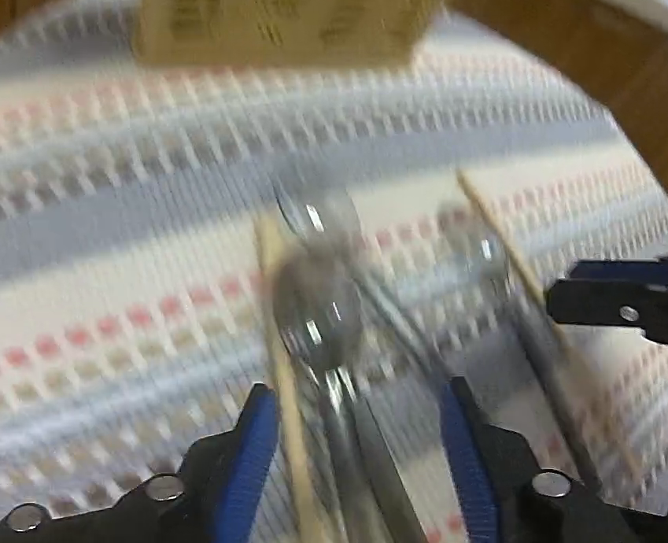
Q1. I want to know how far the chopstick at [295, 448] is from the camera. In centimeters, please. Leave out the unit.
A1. 16.7

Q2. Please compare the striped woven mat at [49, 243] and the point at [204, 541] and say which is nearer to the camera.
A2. point at [204, 541]

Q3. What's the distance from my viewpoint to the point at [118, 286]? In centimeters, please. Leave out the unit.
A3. 17.8

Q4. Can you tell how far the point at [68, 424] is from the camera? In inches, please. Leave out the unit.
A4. 5.8

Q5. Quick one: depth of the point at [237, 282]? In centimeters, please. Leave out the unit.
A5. 19.5

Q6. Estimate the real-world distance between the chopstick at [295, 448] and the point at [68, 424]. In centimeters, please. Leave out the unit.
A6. 8.4

